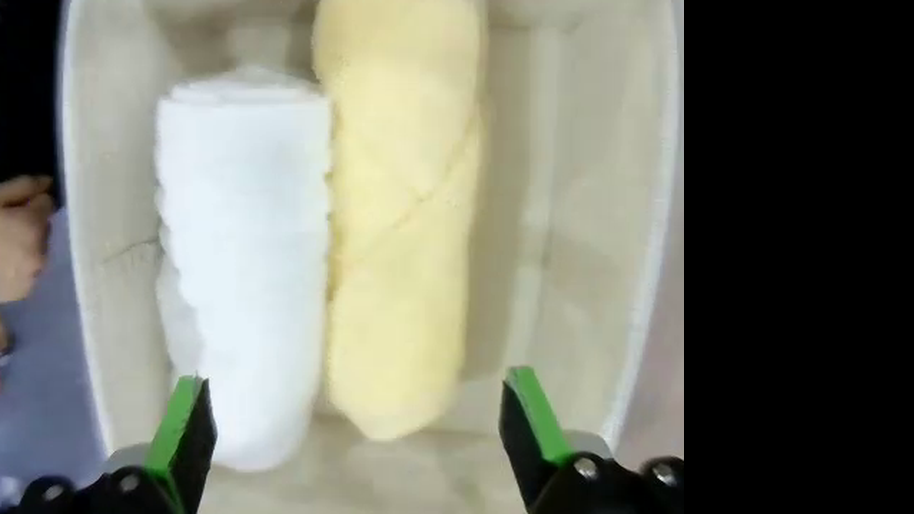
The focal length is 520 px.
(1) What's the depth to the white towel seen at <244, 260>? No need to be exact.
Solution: 0.22m
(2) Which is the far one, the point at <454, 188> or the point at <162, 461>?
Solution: The point at <454, 188>
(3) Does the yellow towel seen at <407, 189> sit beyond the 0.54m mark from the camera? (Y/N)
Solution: N
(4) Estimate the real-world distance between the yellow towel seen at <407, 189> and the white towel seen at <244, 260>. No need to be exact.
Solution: 0.08m
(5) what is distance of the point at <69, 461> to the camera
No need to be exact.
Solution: 1.45m
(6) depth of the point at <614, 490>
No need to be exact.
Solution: 0.09m
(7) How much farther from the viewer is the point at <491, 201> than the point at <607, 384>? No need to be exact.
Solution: 0.11m
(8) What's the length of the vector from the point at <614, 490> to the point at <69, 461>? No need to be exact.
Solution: 1.77m
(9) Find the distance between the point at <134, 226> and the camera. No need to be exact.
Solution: 0.23m
